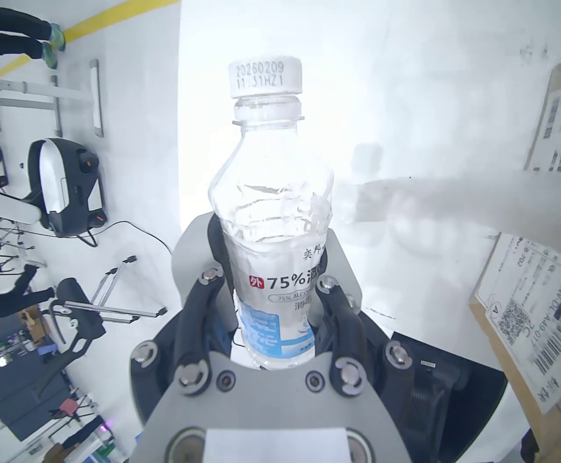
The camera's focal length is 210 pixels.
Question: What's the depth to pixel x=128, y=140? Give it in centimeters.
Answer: Maybe 129.6cm.

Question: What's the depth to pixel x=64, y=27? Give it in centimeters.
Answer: Maybe 131.9cm.

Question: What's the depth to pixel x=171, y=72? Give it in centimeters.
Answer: Maybe 104.0cm.

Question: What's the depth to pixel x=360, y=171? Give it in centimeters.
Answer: Maybe 23.5cm.

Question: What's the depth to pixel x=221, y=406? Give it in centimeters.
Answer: Maybe 5.6cm.

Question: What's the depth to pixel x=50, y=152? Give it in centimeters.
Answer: Maybe 127.9cm.

